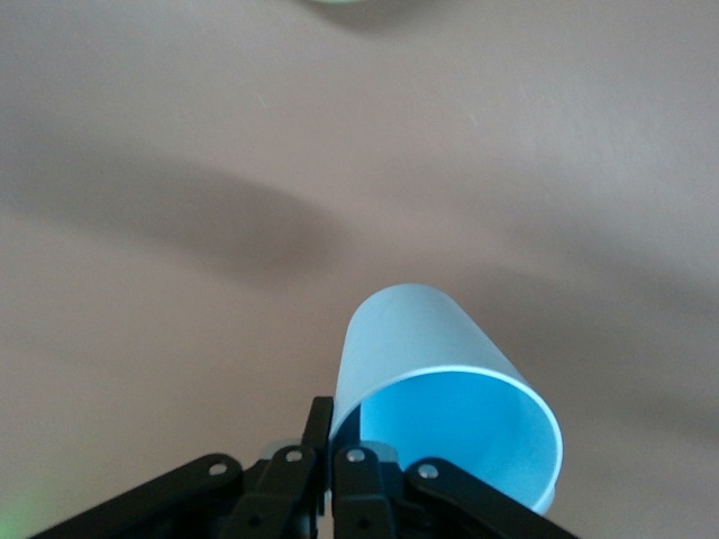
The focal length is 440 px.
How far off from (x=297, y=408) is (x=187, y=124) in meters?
0.247

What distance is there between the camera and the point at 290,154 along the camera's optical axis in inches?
11.82

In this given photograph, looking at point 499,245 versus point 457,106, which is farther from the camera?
point 499,245

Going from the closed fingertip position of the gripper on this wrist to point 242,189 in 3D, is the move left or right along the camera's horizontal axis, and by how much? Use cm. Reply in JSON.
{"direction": "left", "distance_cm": 7.6}

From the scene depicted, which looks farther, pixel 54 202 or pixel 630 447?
pixel 630 447

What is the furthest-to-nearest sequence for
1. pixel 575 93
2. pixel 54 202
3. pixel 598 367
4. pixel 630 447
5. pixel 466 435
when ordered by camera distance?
pixel 630 447
pixel 598 367
pixel 54 202
pixel 575 93
pixel 466 435

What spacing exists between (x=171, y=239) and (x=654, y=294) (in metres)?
0.379

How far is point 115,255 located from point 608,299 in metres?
0.386

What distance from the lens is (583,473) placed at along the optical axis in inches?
16.61

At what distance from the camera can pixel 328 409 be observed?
15.1 cm

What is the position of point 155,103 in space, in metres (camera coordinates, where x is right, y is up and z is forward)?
(-0.137, 0.113, 0.285)

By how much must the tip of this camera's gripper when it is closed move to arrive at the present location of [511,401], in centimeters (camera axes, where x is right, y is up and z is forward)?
(6.7, 1.4, 0.1)

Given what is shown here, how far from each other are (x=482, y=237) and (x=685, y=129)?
6.04 inches

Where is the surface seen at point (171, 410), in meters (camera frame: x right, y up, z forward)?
(-0.170, -0.121, 0.385)

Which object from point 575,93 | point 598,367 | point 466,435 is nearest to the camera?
point 466,435

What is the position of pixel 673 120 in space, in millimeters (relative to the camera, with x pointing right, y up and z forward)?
(212, 105, 294)

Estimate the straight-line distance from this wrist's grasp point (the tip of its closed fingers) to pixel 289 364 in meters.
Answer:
0.210

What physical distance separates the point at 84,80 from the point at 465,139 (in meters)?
0.253

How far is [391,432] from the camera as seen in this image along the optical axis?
0.193 meters

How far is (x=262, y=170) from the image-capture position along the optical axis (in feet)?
0.997

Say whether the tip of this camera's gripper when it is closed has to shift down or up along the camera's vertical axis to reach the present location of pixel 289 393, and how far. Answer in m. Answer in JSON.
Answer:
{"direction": "down", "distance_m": 0.042}

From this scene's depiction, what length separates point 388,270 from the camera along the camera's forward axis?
33.5cm

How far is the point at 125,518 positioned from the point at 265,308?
0.257 meters

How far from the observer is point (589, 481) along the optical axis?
0.426m

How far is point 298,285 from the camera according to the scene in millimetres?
339

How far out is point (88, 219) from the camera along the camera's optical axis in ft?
1.033

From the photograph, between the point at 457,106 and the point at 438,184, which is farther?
the point at 438,184
